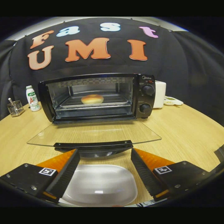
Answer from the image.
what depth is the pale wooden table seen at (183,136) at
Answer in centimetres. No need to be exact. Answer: around 25 cm
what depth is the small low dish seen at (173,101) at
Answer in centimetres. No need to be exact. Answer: around 53 cm
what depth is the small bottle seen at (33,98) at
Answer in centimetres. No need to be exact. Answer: around 47 cm
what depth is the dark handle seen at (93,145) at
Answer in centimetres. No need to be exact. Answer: around 17 cm
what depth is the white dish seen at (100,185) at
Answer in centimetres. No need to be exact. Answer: around 13 cm
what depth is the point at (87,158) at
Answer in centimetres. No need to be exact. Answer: around 20 cm
